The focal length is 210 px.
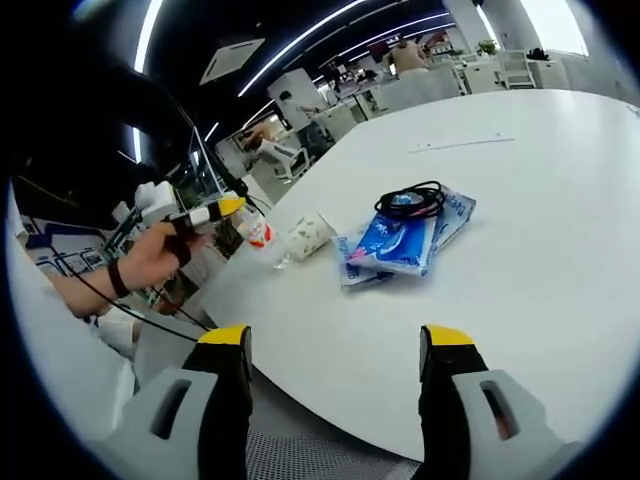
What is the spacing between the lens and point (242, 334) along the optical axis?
9.2 centimetres

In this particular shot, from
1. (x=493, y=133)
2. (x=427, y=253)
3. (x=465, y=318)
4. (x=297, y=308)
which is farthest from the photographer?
(x=493, y=133)

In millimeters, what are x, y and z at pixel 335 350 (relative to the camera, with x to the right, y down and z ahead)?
(6, 136, 220)

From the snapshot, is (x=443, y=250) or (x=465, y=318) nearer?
(x=465, y=318)

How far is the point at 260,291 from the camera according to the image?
0.385 metres

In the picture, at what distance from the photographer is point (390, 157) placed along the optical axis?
0.533m

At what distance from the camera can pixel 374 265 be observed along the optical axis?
24.8 centimetres

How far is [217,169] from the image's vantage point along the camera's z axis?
672 millimetres

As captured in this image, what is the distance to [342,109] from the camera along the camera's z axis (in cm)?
339.2

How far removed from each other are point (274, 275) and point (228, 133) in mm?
5360

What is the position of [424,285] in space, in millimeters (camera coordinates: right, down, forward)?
(109, 60, 224)

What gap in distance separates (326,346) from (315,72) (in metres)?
5.686

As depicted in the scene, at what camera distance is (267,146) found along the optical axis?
91.31 inches

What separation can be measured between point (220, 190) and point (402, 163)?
515 mm

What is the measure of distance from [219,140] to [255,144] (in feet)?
9.923

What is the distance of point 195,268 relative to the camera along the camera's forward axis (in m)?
1.537

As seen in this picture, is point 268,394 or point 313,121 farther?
point 313,121

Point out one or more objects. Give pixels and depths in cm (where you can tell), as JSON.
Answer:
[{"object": "crumpled paper cup", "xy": [308, 237], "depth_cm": 35.7}, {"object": "bottle", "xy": [262, 238], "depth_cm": 38.1}, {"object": "coiled black cable", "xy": [412, 200]}]
